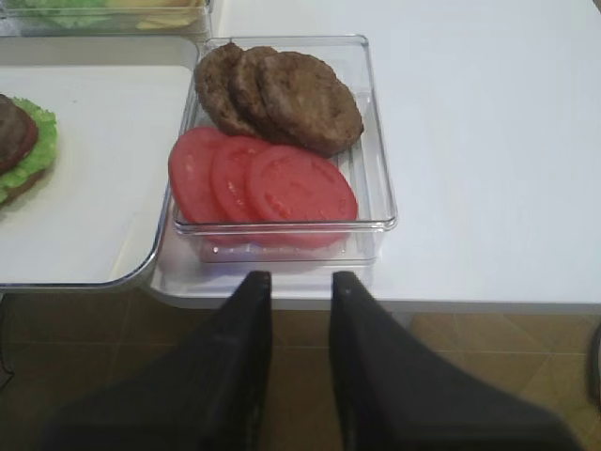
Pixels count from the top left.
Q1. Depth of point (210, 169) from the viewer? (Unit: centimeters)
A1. 29.5 centimeters.

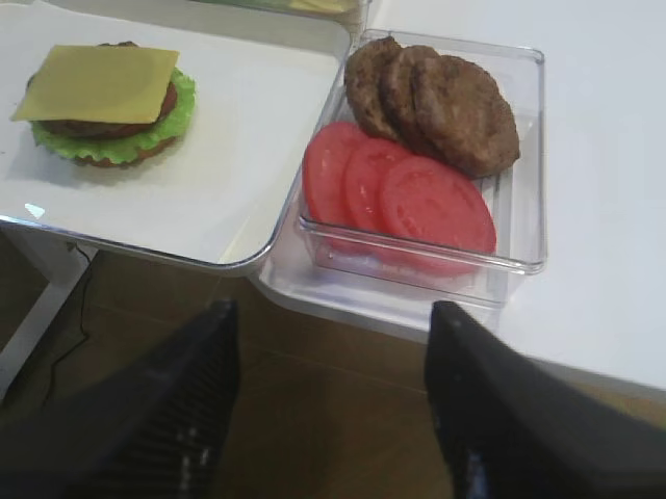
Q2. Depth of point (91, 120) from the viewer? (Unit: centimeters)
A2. 32.3 centimeters.

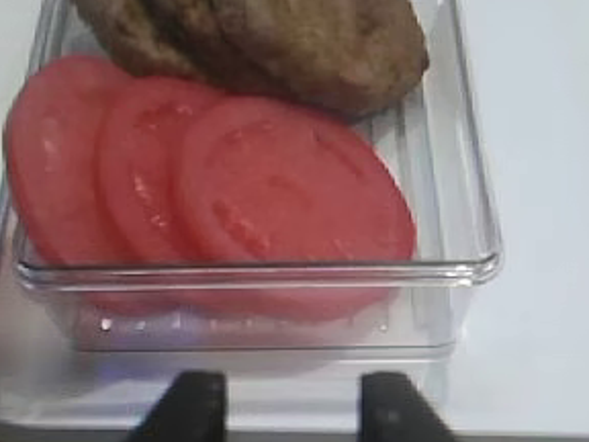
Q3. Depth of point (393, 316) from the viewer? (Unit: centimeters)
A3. 30.5 centimeters.

